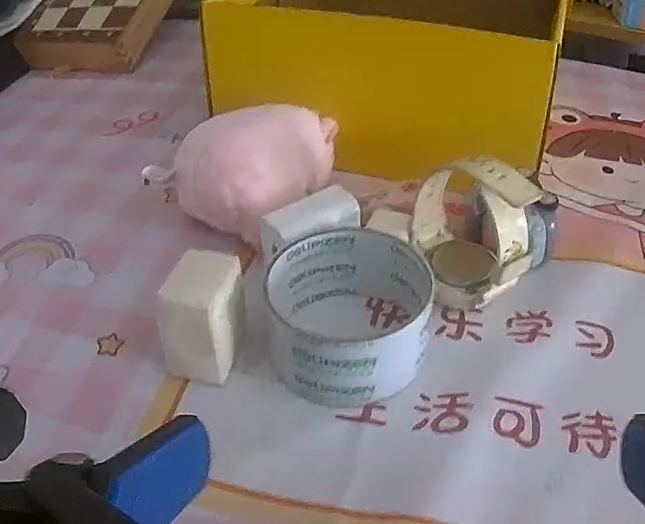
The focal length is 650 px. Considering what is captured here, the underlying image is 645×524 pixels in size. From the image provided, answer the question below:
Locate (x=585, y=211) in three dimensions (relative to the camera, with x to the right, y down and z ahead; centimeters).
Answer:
(17.9, -3.5, 41.9)

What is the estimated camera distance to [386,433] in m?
0.29

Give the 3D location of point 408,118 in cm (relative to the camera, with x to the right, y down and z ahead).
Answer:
(5.5, -9.4, 41.5)

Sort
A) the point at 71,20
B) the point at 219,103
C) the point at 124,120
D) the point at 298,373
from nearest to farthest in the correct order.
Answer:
the point at 298,373 → the point at 219,103 → the point at 124,120 → the point at 71,20

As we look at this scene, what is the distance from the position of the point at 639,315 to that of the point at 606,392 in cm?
6.5

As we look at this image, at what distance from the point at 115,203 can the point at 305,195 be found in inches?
5.69

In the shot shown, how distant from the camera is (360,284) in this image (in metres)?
0.36

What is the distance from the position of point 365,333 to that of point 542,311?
0.10 metres

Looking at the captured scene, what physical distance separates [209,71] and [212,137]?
0.346 feet

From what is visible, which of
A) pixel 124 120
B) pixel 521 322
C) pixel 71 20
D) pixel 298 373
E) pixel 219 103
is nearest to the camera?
pixel 298 373

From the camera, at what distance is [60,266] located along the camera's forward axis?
39.5cm

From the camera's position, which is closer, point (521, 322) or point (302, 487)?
point (302, 487)

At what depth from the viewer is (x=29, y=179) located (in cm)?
47.8

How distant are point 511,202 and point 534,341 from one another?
0.270 ft

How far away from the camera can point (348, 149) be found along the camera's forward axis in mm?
449

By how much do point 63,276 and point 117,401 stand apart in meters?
0.11

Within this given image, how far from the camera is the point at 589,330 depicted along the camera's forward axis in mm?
334

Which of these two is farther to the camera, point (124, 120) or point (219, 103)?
point (124, 120)

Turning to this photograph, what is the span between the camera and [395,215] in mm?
377

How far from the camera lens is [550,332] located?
1.086 feet

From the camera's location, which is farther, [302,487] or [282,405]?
[282,405]

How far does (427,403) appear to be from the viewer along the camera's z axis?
304mm

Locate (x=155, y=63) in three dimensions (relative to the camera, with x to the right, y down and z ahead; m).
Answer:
(-0.176, -0.203, 0.634)
